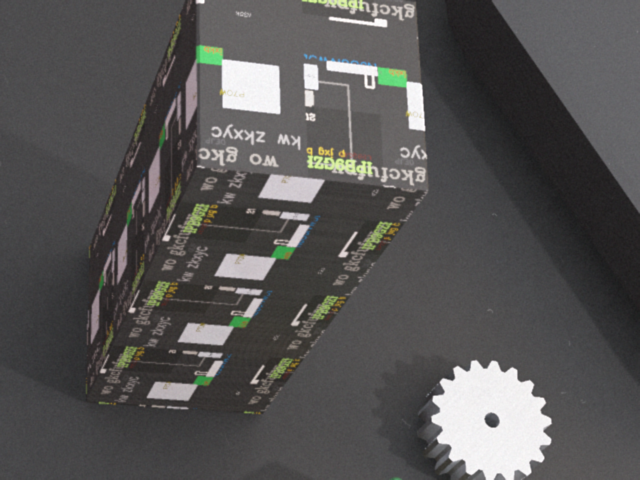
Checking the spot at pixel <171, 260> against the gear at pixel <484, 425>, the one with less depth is the spot at pixel <171, 260>.
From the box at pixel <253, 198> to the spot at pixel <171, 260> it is 0.051 m.
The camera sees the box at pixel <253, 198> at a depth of 0.520 m.
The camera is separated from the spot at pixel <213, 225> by 0.535 m.
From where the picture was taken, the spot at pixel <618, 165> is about 0.743 m away.
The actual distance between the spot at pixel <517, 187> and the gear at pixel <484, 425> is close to 0.126 m.
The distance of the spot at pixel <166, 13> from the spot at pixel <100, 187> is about 0.093 m.
